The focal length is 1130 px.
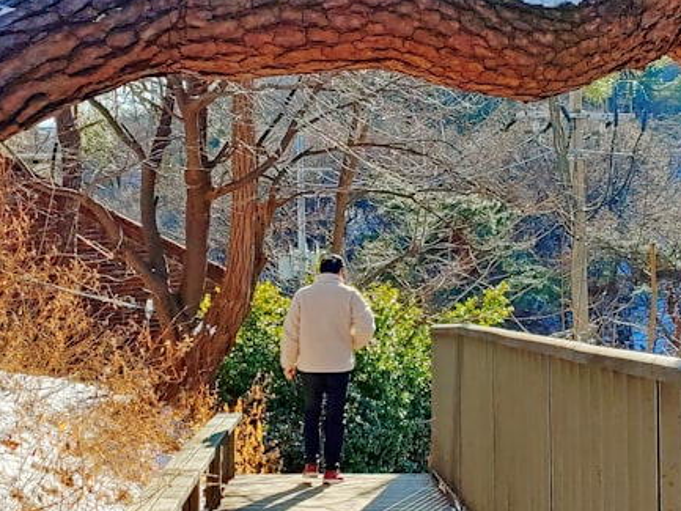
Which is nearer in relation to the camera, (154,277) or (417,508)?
(417,508)

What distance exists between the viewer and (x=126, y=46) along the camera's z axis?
2.88 meters

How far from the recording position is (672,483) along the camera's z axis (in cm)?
269

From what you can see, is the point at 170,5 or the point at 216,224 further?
the point at 216,224

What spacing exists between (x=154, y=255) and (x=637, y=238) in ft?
40.7

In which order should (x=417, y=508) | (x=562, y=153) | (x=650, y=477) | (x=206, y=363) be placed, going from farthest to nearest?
1. (x=562, y=153)
2. (x=206, y=363)
3. (x=417, y=508)
4. (x=650, y=477)

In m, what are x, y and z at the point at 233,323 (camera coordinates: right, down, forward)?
(-0.97, 0.61, 10.52)

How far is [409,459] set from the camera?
11452mm

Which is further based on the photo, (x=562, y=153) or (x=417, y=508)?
(x=562, y=153)

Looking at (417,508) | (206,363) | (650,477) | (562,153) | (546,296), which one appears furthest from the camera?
(546,296)

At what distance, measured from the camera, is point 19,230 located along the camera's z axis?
7.10 meters

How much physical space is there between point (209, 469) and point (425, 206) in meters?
8.63

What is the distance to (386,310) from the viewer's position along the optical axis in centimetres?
1215

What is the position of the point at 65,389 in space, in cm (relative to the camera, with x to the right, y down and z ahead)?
(-156, 75, 661)

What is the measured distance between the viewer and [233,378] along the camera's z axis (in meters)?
11.5

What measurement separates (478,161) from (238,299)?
5.46 m

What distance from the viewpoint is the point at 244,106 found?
9817 millimetres

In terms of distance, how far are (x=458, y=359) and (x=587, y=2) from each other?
367cm

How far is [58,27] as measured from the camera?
2811 millimetres

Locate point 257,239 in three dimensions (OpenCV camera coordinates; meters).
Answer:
(-0.77, -0.15, 10.61)

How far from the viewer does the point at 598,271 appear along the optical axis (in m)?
24.1

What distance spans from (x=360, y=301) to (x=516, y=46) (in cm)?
439

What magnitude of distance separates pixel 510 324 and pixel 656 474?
20.5 meters
